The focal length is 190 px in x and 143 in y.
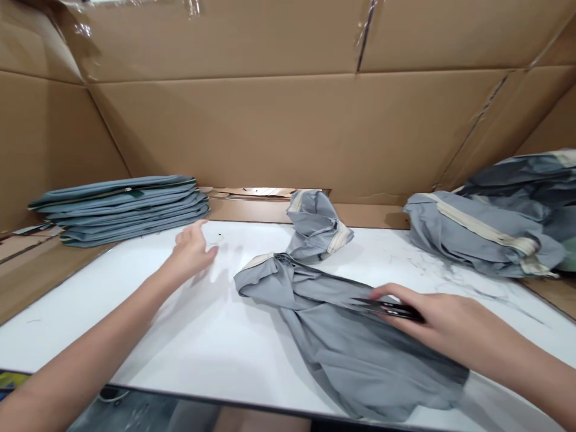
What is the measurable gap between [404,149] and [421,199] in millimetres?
197

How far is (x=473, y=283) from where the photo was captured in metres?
0.364

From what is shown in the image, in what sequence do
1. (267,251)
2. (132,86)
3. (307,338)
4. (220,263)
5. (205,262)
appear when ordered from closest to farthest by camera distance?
(307,338), (205,262), (220,263), (267,251), (132,86)

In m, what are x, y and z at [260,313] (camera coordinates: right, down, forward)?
(-0.042, 0.193, 0.280)

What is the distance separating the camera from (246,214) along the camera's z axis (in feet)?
1.904

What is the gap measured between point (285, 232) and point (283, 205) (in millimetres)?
185

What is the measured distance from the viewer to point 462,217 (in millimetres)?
463

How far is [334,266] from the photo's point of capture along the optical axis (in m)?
0.390

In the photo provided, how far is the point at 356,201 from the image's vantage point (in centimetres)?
64.8

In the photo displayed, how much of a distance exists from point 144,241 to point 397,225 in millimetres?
668

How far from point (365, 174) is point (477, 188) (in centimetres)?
28.2

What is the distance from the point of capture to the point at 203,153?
62.1 cm

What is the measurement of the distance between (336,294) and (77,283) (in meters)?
0.461

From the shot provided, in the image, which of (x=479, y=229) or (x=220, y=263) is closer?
(x=220, y=263)

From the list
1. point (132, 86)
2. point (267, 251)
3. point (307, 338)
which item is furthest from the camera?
point (132, 86)

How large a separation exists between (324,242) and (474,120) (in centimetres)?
54.7

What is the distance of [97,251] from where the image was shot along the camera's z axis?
0.382 m

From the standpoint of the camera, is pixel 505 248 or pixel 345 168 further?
pixel 345 168

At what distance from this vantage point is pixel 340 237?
358mm

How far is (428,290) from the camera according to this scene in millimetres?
347

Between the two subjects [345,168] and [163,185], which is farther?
[345,168]

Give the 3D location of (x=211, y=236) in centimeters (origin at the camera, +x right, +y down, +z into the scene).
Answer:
(-19.8, 7.0, 46.4)

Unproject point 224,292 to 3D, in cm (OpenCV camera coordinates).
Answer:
(-10.8, 17.1, 31.0)
